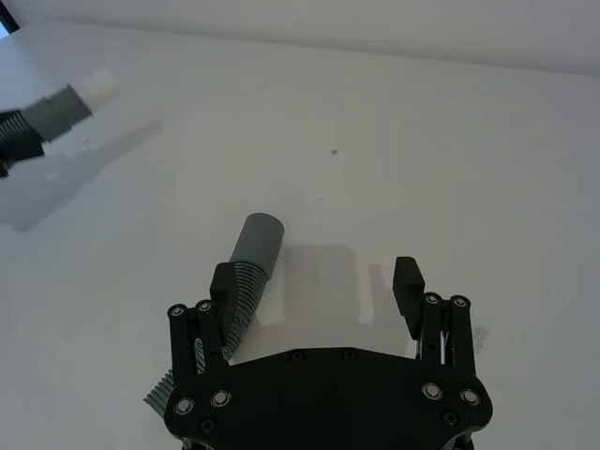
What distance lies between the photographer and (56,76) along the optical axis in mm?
457

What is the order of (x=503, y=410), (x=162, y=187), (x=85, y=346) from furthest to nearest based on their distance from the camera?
(x=162, y=187)
(x=85, y=346)
(x=503, y=410)

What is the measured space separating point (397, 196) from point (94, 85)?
0.231 m

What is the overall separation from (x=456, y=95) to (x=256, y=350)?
26.0 centimetres

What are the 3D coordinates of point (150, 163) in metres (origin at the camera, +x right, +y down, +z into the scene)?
(-0.129, -0.052, 0.312)

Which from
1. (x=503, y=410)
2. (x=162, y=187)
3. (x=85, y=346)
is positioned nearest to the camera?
(x=503, y=410)

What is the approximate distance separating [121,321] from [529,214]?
27.2cm

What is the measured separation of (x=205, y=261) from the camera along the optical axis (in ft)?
0.823

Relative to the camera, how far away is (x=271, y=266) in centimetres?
23.1

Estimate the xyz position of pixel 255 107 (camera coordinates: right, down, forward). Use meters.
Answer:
(-0.042, -0.108, 0.337)

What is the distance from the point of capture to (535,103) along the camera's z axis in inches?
11.55

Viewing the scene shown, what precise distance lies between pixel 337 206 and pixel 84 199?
0.675 feet

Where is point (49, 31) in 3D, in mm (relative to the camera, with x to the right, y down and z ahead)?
(-378, -290, 546)

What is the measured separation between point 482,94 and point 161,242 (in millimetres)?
284

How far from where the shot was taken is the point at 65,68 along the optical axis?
1.522ft

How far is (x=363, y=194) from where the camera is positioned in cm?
26.4

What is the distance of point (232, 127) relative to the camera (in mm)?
324

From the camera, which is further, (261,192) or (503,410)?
(261,192)

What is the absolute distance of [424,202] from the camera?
0.254 m

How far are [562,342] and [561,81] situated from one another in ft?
0.750

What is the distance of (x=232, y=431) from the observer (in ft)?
0.319

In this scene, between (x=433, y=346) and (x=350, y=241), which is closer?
(x=433, y=346)
